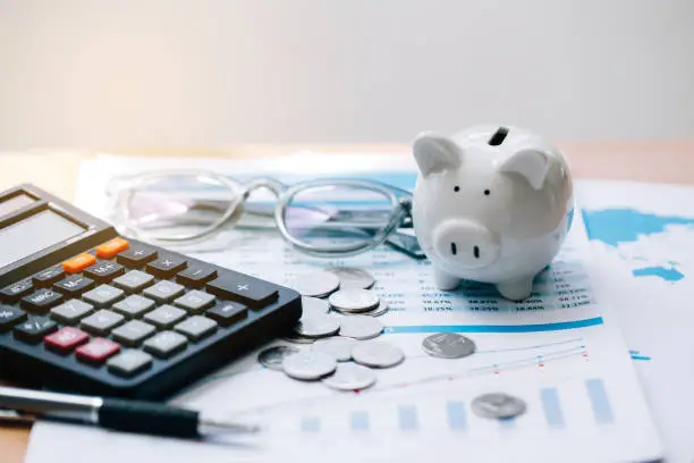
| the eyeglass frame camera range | 0.72 m |
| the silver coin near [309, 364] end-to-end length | 0.02 m |
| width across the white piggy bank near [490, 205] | 0.07 m |
